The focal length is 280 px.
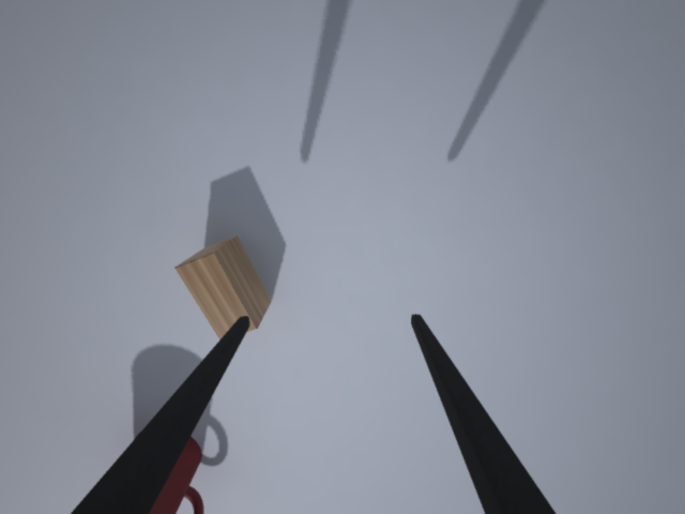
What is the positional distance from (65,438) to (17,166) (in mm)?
298

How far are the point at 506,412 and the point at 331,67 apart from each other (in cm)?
35.9

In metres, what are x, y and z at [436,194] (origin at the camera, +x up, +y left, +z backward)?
(0.049, -0.073, -0.221)

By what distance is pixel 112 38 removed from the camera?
189 mm

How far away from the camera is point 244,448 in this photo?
31.9cm

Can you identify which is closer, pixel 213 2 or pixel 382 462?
pixel 213 2

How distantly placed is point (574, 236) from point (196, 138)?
30.7 centimetres

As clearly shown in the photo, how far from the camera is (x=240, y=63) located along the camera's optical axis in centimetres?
19.3

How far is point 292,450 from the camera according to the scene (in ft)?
1.047

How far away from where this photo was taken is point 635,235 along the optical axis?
23.0 centimetres

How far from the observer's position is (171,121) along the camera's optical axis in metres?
0.206

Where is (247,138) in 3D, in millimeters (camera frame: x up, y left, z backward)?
(88, 70, -209)

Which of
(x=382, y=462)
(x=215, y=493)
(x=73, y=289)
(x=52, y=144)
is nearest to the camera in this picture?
(x=52, y=144)

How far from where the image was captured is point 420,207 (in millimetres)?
224

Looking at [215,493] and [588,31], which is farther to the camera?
[215,493]

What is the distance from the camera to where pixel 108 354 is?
0.278 m

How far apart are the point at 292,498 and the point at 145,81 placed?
1.487 ft
